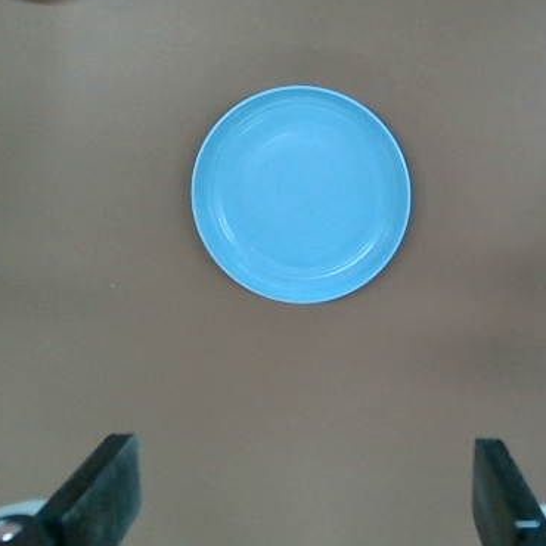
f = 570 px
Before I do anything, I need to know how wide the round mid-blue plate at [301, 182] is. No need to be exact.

200 mm

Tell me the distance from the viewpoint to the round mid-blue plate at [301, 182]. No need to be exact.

534 mm

